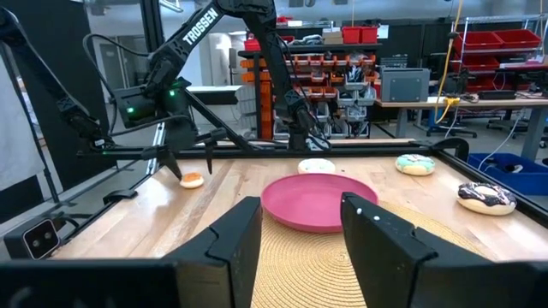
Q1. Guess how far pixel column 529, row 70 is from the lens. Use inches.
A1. 108.4 in

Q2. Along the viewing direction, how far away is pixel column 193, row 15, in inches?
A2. 22.1 in

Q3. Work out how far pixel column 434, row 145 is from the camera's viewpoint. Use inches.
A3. 28.0 in

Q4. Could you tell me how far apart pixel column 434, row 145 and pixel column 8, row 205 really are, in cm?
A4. 288.0 cm

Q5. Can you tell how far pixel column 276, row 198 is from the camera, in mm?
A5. 483 mm

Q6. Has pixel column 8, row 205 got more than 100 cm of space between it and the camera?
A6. yes

